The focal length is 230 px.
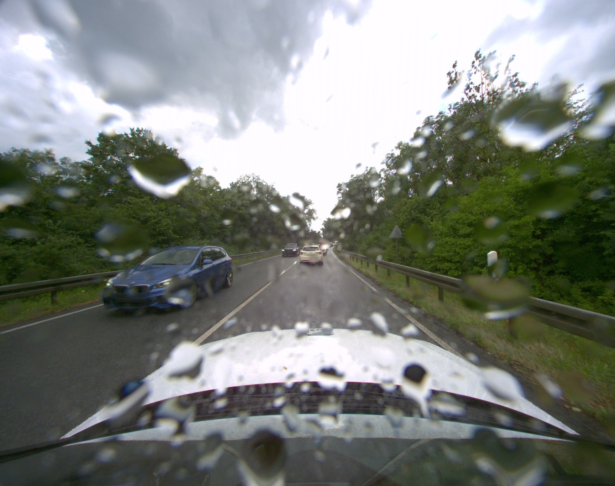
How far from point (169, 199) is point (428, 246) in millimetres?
20191

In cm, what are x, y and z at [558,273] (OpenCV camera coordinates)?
(620, 79, 579)

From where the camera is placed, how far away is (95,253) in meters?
9.08

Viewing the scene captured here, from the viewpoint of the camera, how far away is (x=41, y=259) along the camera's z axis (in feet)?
23.6

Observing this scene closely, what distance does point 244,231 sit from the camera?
32.4 metres

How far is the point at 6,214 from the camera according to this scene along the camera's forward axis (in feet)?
26.1

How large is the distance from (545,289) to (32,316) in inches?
461

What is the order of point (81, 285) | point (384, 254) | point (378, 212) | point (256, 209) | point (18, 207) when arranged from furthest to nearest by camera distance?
point (256, 209) > point (378, 212) > point (384, 254) > point (18, 207) > point (81, 285)

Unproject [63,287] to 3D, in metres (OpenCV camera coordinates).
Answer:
(-6.58, 1.19, 6.09)

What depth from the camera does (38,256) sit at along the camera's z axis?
25.1 feet

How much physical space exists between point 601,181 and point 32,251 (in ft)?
50.1

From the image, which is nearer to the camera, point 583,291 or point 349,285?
point 583,291

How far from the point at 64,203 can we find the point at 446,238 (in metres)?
15.1

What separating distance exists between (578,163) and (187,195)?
65.4 ft

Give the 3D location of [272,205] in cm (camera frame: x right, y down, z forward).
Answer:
(-736, -682, 4361)

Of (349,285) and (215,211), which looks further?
(215,211)

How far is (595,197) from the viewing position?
16.5 ft

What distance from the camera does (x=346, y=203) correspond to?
35.6m

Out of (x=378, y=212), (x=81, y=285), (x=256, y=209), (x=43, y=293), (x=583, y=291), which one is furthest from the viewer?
(x=256, y=209)

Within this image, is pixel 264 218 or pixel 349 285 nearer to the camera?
pixel 349 285

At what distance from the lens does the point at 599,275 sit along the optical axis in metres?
5.36

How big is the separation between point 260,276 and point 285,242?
42.6 m

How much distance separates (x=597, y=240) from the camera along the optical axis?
5182 millimetres
